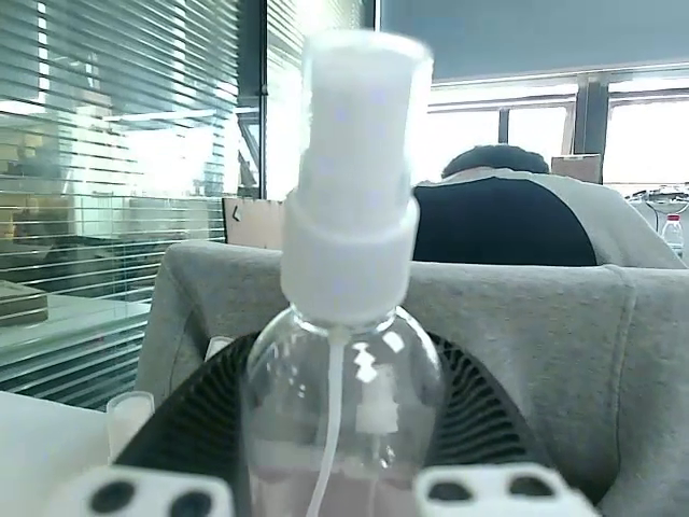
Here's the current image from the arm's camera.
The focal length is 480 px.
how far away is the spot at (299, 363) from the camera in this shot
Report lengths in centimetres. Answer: about 10.0 cm
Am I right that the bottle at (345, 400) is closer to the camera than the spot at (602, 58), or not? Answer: yes
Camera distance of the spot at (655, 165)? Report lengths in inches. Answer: about 93.5 in
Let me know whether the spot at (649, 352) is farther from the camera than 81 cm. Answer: no
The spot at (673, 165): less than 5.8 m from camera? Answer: yes
